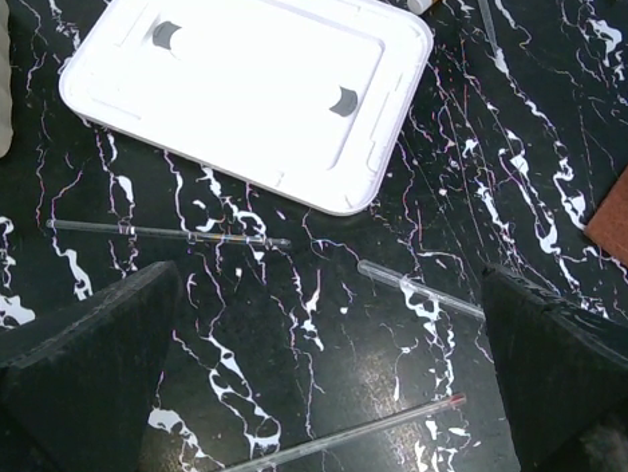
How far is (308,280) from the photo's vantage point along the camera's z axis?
16.87 inches

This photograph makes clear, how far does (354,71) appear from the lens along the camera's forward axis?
0.482 metres

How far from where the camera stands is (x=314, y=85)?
0.476 metres

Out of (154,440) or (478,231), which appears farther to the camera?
(478,231)

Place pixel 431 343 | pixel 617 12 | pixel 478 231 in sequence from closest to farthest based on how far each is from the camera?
pixel 431 343
pixel 478 231
pixel 617 12

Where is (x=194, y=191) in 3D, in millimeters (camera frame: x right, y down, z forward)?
(-101, -39, 447)

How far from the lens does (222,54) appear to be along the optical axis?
48.1 centimetres

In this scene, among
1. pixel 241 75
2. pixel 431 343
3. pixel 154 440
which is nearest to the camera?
pixel 154 440

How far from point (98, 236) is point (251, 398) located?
0.180 metres

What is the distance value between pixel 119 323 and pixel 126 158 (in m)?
0.373

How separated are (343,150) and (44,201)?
254mm

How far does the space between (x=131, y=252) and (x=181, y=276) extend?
46 millimetres

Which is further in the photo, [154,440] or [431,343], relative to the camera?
[431,343]

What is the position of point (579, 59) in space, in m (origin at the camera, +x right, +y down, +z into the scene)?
(0.266, -0.176, 0.502)

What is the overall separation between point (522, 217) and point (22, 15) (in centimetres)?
50.2

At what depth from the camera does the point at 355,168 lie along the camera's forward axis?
1.467ft

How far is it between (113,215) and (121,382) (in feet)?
1.153

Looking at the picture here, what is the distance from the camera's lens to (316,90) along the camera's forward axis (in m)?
0.475

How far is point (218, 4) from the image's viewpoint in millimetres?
496

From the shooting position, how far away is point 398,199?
452 mm

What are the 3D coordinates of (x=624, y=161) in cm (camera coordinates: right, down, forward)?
(29.0, -6.9, 47.1)

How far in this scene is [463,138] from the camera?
471 mm

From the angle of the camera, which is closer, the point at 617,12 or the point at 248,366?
the point at 248,366
